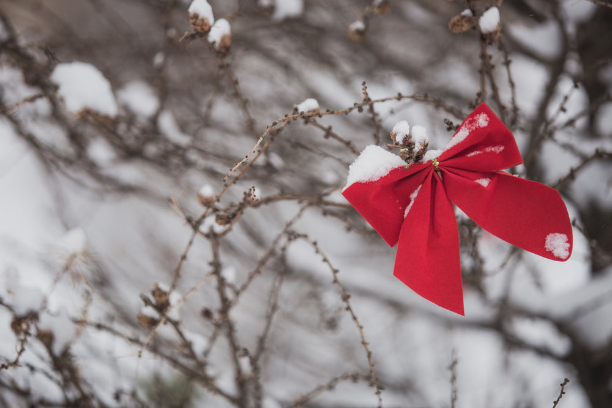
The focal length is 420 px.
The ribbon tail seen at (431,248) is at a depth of 21.3 cm.
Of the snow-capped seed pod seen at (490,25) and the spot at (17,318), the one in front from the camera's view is the snow-capped seed pod seen at (490,25).
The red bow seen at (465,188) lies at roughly 20.9 cm from the camera.
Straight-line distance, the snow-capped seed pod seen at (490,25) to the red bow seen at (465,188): 10.0 cm.
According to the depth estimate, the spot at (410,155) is 20.7 cm from the camera.
